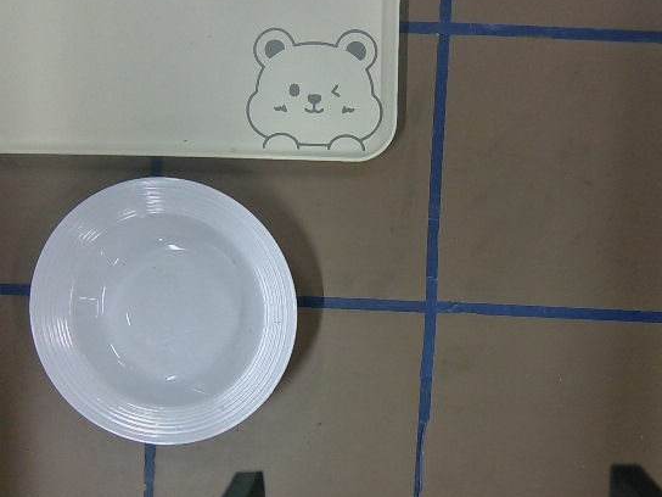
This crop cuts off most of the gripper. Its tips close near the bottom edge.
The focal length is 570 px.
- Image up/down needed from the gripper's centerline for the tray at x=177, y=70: Up.
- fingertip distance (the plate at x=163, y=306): 0.40 meters.
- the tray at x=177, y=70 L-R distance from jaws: Left 0.20 meters.
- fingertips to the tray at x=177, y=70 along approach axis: 0.35 meters.
